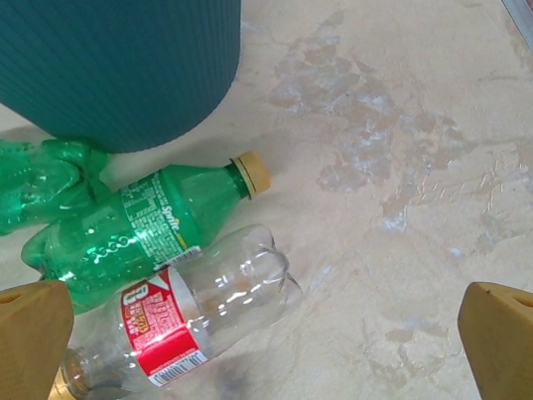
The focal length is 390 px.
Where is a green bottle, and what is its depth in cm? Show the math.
Location: (171, 213)
Endpoints: (128, 185), (170, 261)
Apparent size = sqrt((170 - 128)**2 + (261 - 185)**2) = 87 px
True size ~ 5.4 cm
Depth = focal length * true size / apparent size = 390 * 5.4 / 87 = 24.2 cm
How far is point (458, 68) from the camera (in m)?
0.341
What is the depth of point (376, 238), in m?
0.290
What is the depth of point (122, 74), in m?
0.212
